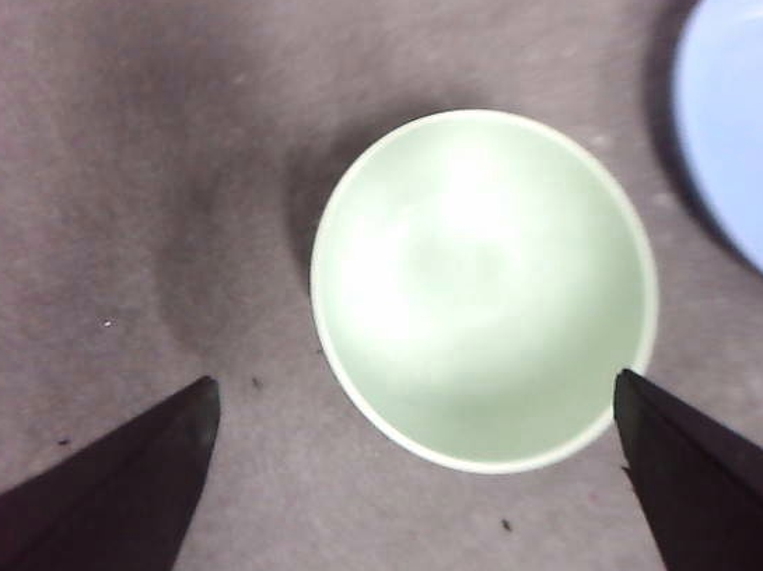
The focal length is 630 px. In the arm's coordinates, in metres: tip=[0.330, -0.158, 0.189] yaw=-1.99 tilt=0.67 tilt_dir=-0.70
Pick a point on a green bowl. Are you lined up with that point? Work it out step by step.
Green bowl: pixel (485, 287)
Where the gripper would land if lowered straight down: (359, 406)
Error right in the picture ≈ 0.064 m
Error up in the picture ≈ 0.056 m
Picture right, in the arm's axes = (cos(yaw), sin(yaw)) = (cos(-1.99), sin(-1.99)) = (-0.407, -0.913)
Picture up, in the arm's axes = (-sin(yaw), cos(yaw)) = (0.913, -0.407)
Move = error right × picture right + error up × picture up = 0.064 × (-0.407, -0.913) + 0.056 × (0.913, -0.407) = (0.025, -0.081) m
New position = tip + move = (0.330, -0.158) + (0.025, -0.081) = (0.355, -0.239) m
Distance to move = √(0.025² + (-0.081)²) = 0.085 m
Lined up (within 0.02 m)? 0.085 ≥ 0.02, so no
